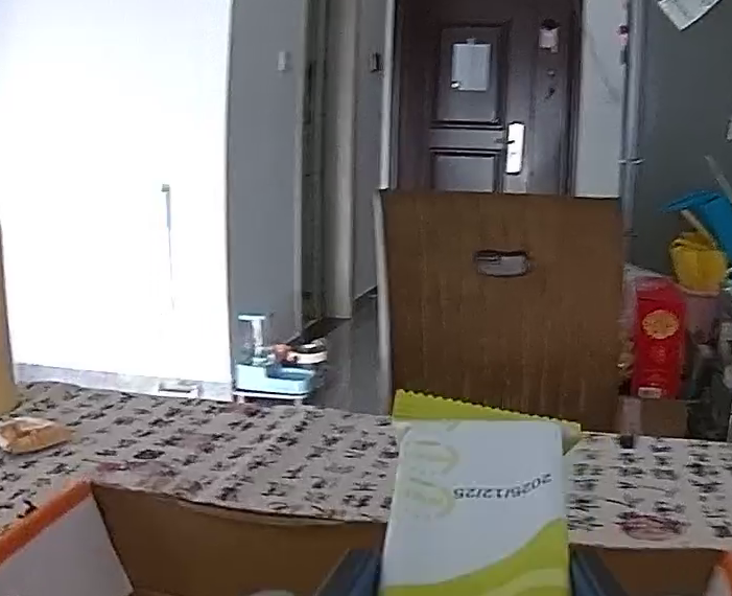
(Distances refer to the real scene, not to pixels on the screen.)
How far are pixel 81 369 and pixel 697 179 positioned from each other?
2602 millimetres

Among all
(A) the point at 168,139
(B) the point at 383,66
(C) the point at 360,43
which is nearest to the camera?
(A) the point at 168,139

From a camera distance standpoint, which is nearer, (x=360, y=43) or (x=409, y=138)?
(x=360, y=43)

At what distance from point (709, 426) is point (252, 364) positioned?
5.652 ft

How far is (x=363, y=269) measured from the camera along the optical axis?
4596mm

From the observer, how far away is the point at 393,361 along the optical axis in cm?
119.2

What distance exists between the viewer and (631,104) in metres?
2.886

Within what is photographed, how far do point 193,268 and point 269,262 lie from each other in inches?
18.36

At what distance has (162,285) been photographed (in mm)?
2951

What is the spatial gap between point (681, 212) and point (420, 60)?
8.270 feet

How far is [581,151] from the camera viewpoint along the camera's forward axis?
457.2cm

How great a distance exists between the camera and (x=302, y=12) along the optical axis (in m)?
3.395

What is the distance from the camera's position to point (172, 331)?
2.975 metres

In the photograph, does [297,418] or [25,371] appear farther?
[25,371]

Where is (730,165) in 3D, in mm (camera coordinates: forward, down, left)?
(2768, -545, -1396)

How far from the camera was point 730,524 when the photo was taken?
472 mm

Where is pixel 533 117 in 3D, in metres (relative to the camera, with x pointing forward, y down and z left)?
(4.636, -1.123, -1.001)

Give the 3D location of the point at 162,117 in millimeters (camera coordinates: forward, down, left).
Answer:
(2836, -687, 779)

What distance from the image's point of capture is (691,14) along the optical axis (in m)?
2.703

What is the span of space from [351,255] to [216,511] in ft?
12.832

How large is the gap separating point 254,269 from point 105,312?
2.073 feet

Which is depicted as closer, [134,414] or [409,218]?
[134,414]

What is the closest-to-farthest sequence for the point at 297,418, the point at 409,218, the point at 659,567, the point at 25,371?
the point at 659,567 < the point at 297,418 < the point at 409,218 < the point at 25,371
